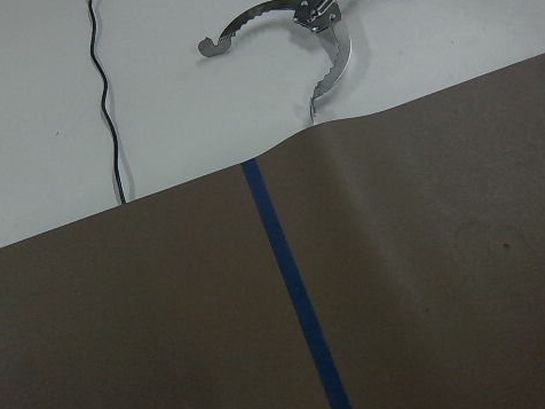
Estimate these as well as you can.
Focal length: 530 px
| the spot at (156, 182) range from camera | 492 mm. |
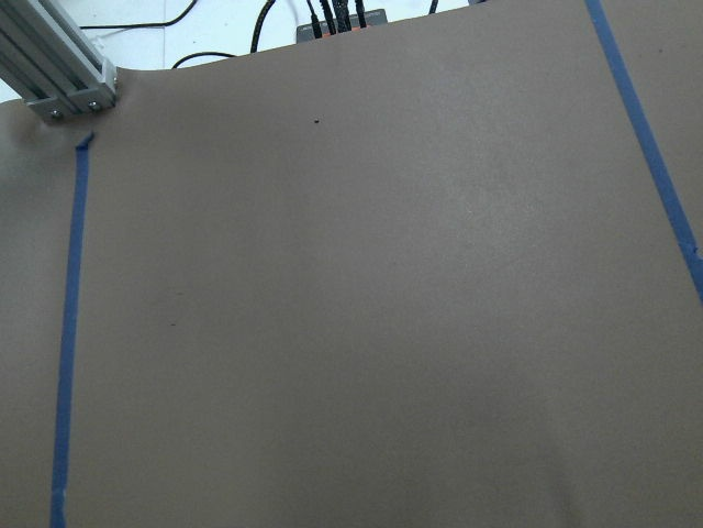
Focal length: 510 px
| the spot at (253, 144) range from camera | 378 mm. |
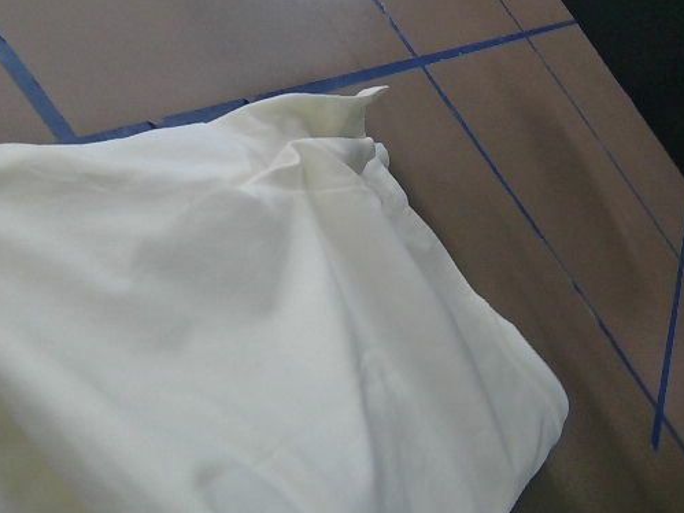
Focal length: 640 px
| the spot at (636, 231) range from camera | 835 mm. |
